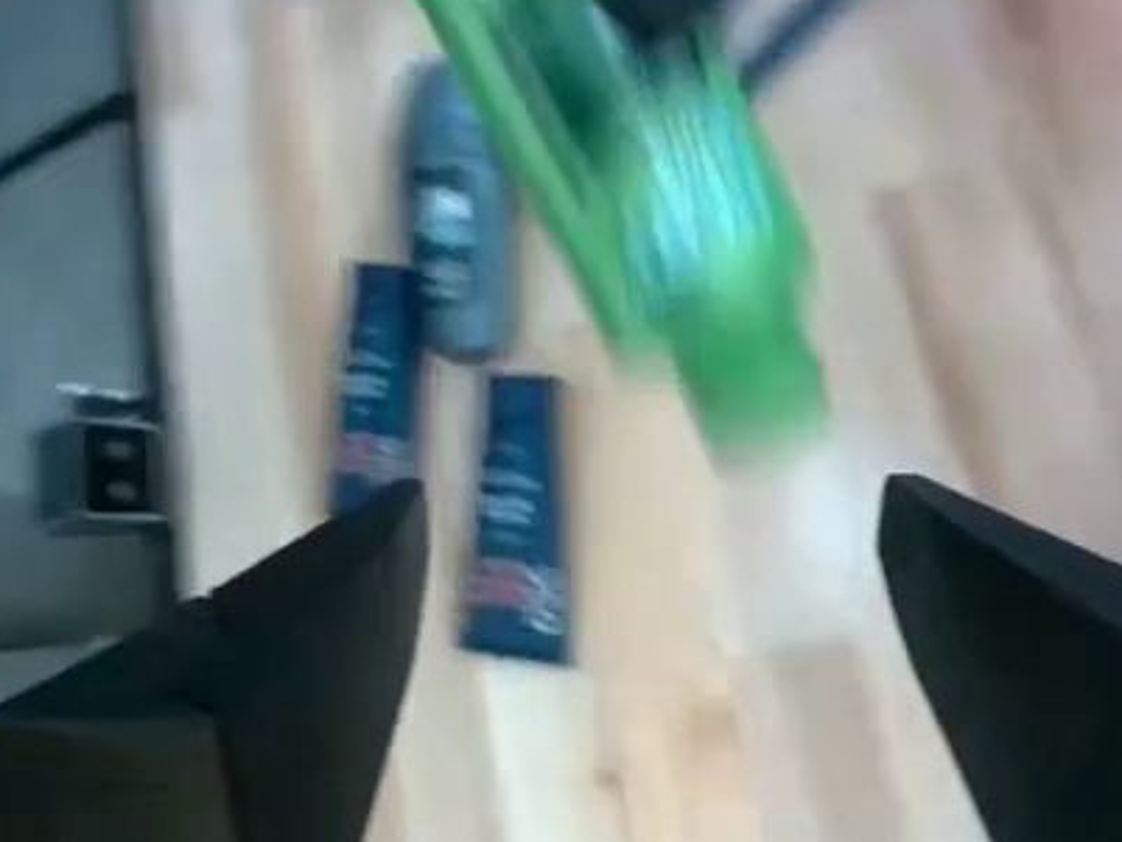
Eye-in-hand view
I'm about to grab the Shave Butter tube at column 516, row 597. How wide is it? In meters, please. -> 0.031
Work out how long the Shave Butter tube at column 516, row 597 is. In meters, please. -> 0.099
